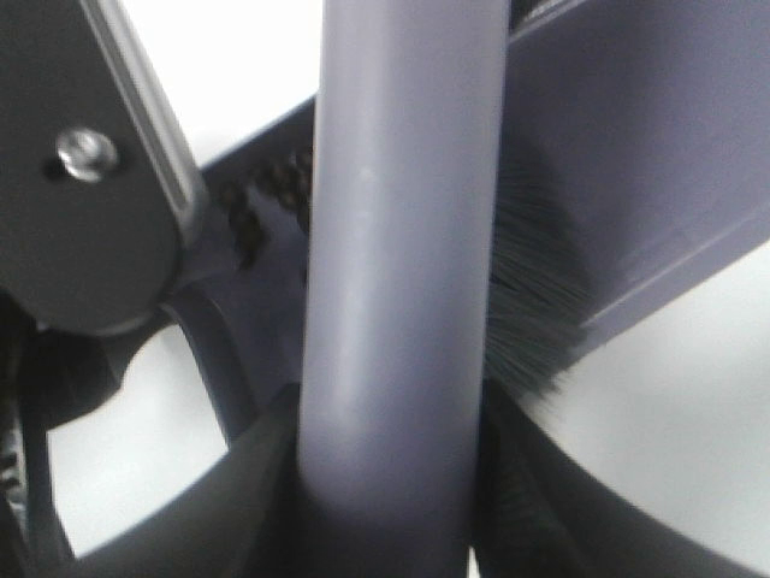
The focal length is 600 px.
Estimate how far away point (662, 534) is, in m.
0.069
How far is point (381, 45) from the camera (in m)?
0.090
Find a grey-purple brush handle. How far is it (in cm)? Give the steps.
Location: (397, 241)
Edge pixels: (308, 283), (487, 293)
Size in the image = sqrt((487 - 308)**2 + (293 - 283)**2) = 179 px
Actual size ~ 2.9 cm
Depth = focal length * actual size / size in the image = 600 * 2.9 / 179 = 9.7 cm
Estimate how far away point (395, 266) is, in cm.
9.0
